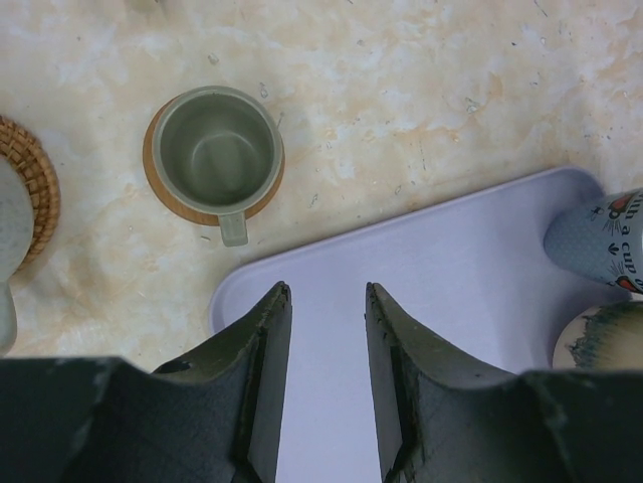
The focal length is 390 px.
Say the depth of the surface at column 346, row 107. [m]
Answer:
0.276 m
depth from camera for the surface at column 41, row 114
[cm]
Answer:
24.2 cm
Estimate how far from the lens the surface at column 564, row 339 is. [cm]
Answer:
27.8 cm
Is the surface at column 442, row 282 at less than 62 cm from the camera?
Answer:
yes
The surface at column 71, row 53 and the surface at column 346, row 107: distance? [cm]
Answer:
17.9 cm
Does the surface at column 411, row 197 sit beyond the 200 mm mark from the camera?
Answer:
yes
